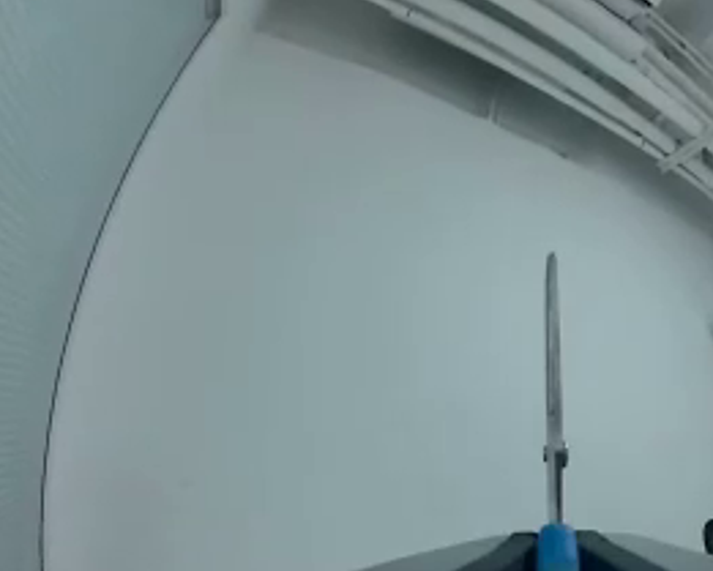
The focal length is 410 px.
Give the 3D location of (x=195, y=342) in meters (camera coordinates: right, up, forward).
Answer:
(-0.501, -0.165, 1.358)

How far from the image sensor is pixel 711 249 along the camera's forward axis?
191.8 centimetres

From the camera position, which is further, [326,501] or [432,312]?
[432,312]

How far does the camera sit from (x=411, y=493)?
4.321 ft

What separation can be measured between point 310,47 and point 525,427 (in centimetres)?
179.0

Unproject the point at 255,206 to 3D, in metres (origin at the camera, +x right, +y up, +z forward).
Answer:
(-0.347, 0.266, 1.517)

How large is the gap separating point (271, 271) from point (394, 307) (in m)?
0.426

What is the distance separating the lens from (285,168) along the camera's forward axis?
5.176 feet

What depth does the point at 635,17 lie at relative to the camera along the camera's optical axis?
1.402 m

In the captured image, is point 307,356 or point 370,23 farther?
point 370,23

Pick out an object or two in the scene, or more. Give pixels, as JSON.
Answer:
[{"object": "thin blade", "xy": [553, 370]}]

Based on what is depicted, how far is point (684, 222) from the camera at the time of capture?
1934 millimetres

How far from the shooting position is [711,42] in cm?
142.5

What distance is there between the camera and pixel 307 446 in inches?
51.89

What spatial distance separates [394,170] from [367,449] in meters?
1.035

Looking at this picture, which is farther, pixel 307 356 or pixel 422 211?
pixel 422 211

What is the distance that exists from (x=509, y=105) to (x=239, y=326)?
5.063 ft

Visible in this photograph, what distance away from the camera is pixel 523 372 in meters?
1.495
